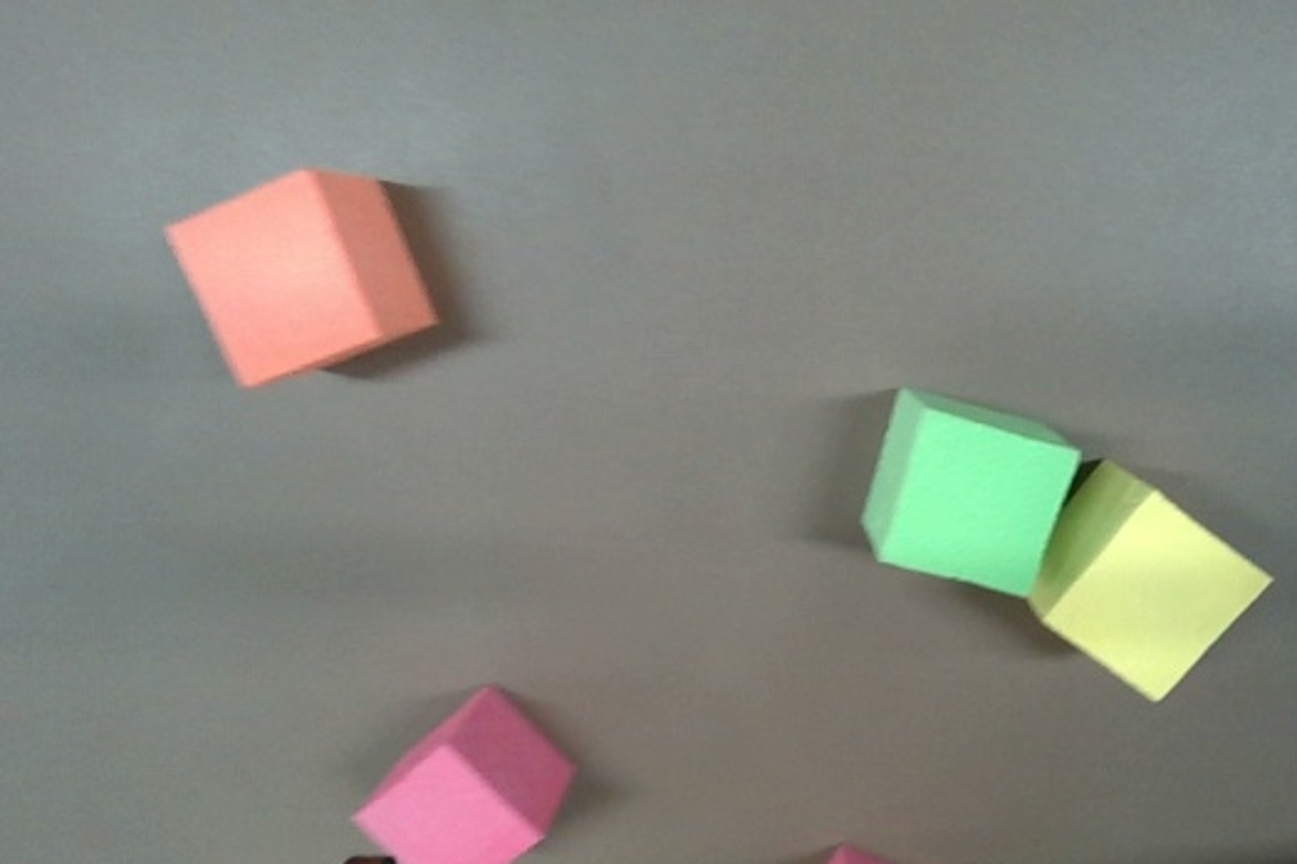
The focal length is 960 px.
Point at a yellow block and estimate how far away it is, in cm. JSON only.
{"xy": [1139, 585], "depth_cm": 36.0}
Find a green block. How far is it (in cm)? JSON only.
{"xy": [973, 479], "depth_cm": 35.4}
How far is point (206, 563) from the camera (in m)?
0.448
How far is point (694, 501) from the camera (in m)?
0.425
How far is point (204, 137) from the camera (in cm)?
39.1
